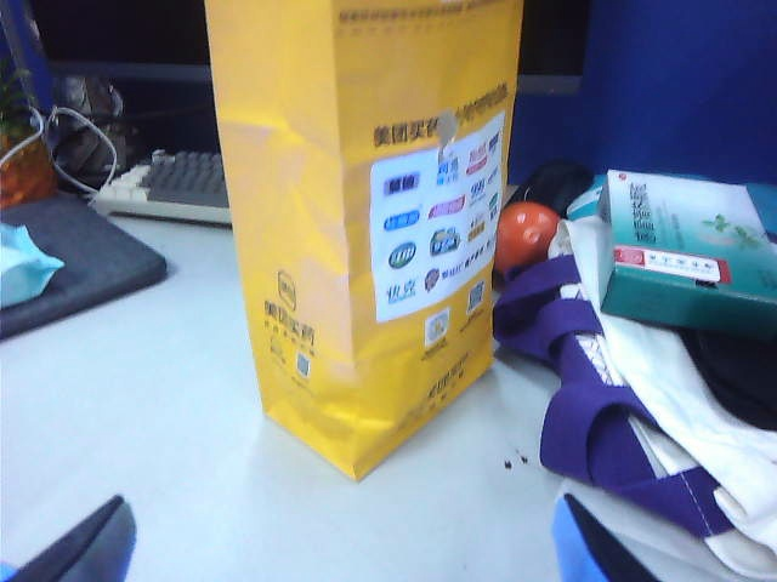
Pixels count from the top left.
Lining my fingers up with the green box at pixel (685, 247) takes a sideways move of 7.7 inches to the right.
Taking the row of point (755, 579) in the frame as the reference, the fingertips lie above it.
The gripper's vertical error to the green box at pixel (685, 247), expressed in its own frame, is 3.5 inches down.
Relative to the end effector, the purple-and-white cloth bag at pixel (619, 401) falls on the right.
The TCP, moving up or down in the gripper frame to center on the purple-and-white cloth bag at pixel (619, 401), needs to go 4.9 inches down.
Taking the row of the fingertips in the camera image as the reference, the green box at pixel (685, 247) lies above it.
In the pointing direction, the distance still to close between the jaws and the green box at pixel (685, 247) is 10.7 inches.
